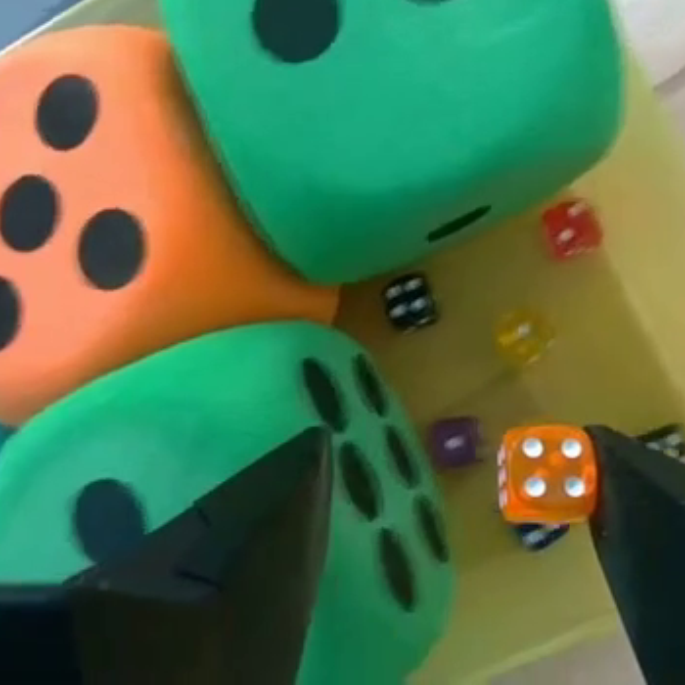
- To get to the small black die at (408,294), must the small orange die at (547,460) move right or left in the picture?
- Left
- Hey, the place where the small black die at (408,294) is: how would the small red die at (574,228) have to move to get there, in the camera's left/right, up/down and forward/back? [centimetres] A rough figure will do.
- Left: 5 cm; down: 2 cm; forward: 1 cm
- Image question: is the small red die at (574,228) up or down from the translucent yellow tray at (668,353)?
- Up
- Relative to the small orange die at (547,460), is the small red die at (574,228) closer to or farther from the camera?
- Farther
